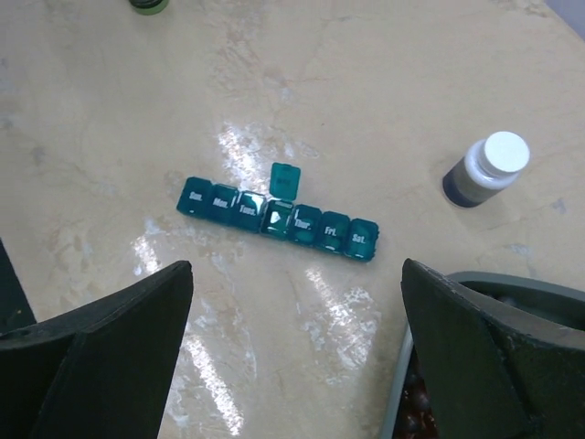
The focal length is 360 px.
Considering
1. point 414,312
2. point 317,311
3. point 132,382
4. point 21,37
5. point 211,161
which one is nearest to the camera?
point 132,382

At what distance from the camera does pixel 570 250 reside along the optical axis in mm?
372

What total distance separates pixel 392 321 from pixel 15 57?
536mm

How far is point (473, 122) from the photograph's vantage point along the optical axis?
1.350 feet

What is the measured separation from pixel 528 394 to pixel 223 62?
1.479 feet

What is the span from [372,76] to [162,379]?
0.407 metres

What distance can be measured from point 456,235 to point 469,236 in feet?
0.044

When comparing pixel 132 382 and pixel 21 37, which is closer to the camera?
pixel 132 382

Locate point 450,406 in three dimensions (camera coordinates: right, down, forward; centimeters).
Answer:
(4.3, 5.2, 10.1)

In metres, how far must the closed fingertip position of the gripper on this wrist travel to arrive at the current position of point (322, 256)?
0.223

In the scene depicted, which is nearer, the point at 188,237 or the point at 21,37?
the point at 188,237

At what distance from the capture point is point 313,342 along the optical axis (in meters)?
0.348

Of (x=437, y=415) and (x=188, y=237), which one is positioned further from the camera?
(x=188, y=237)

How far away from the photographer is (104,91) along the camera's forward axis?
1.381 feet

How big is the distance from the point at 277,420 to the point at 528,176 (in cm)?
36.6

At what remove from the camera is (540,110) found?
0.416 meters

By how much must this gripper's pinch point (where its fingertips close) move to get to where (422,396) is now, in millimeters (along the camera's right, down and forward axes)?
(101, 121, 139)

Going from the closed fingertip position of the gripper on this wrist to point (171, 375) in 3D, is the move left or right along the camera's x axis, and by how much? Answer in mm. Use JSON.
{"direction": "left", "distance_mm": 43}

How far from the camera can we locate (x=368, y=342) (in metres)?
0.348

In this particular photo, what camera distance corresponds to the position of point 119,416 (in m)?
0.089

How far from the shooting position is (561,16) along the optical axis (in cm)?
45.0

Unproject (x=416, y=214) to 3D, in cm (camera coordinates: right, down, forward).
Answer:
(12.4, -1.1, 38.2)

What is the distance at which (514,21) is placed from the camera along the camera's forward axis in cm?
45.0

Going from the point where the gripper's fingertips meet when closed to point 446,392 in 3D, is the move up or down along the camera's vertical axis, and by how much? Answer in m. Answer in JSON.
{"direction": "down", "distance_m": 0.031}

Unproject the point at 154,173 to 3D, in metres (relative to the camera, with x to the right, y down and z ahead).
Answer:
(-0.160, -0.057, 0.394)

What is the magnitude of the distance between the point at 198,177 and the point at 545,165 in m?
0.379

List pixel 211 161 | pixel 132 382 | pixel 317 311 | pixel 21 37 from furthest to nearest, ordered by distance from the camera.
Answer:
pixel 21 37 > pixel 211 161 > pixel 317 311 > pixel 132 382
